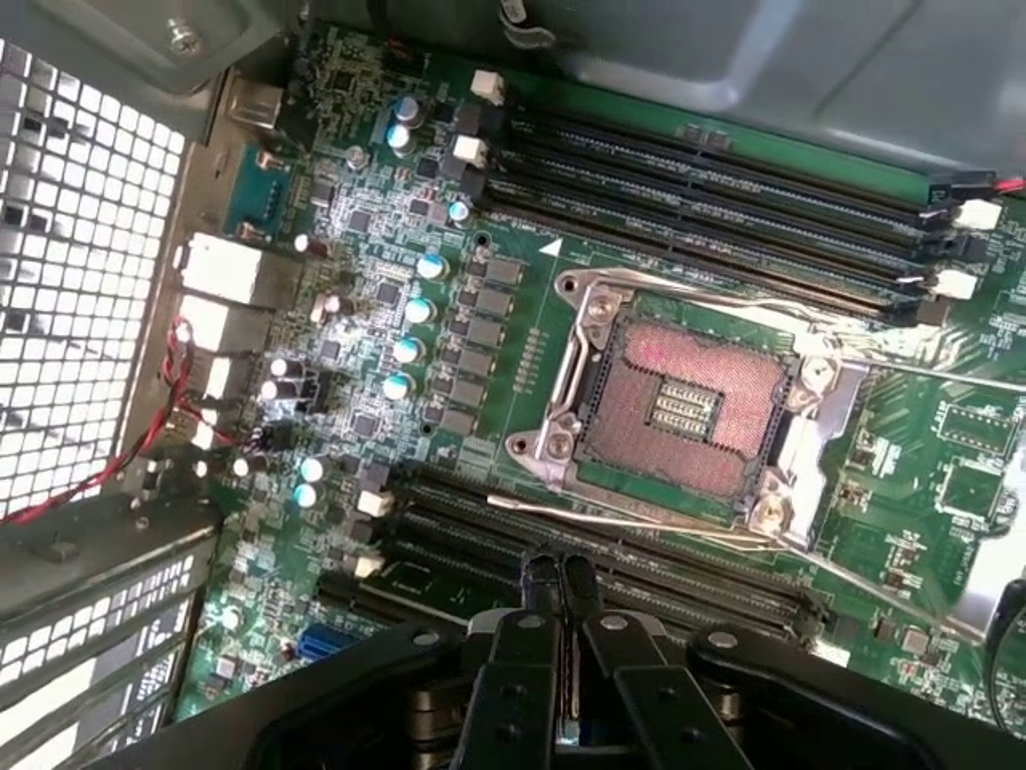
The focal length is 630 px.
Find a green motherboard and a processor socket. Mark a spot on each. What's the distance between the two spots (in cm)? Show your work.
Green motherboard: at (920, 466), depth ≈ 19.5 cm
Processor socket: at (675, 421), depth ≈ 20.4 cm
Difference in the image plane ≈ 7.6 cm
Depth difference = 20.4 - 19.5 = 0.9 cm
Distance = sqrt(difference in the image plane^2 + depth difference^2) = sqrt(7.6^2 + 0.9^2) = 7.7 cm
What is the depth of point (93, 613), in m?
0.17
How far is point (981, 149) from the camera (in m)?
0.17
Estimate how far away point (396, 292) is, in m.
0.22
